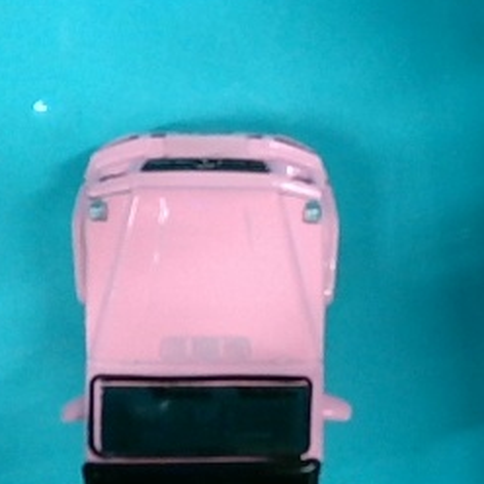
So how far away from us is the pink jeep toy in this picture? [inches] 5.8 inches.
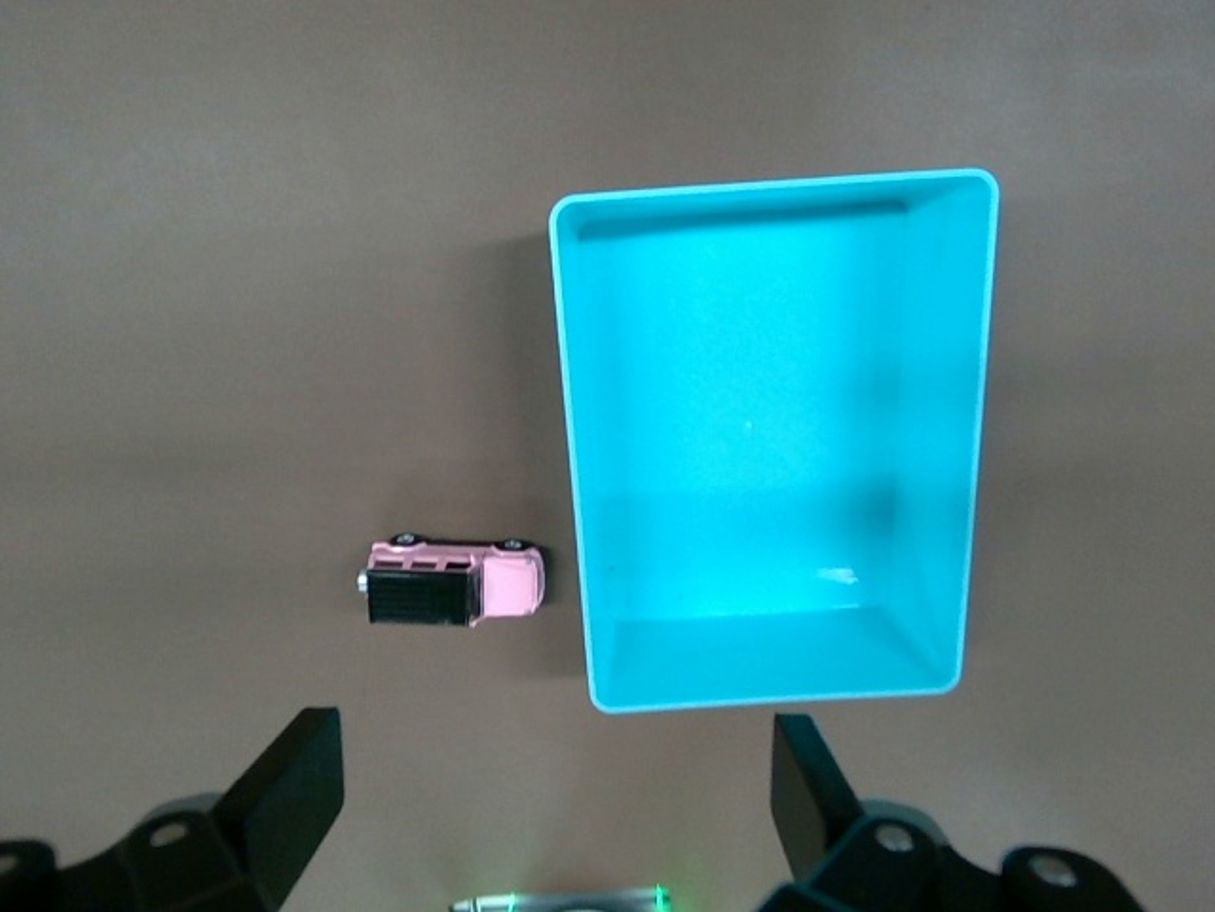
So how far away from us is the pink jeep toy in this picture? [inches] 18.7 inches.
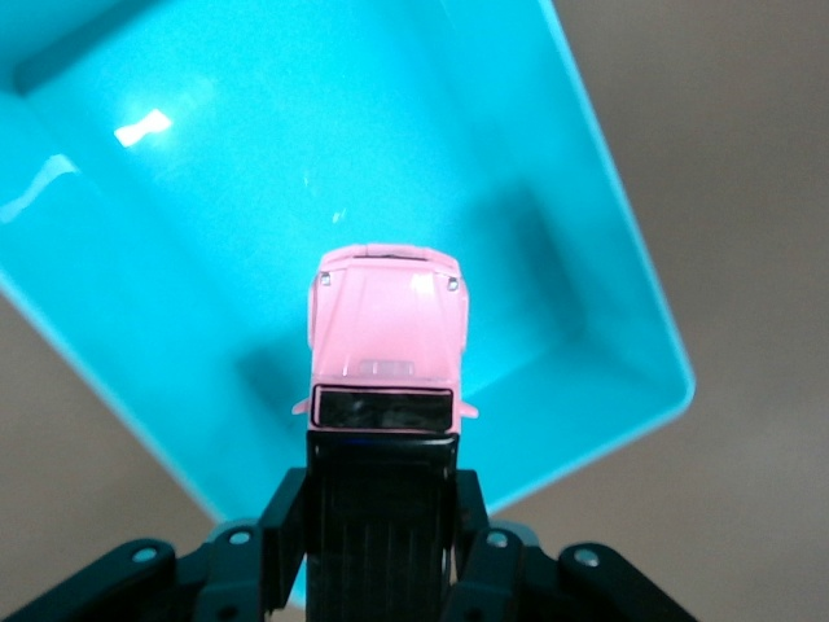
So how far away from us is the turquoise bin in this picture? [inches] 9.9 inches.
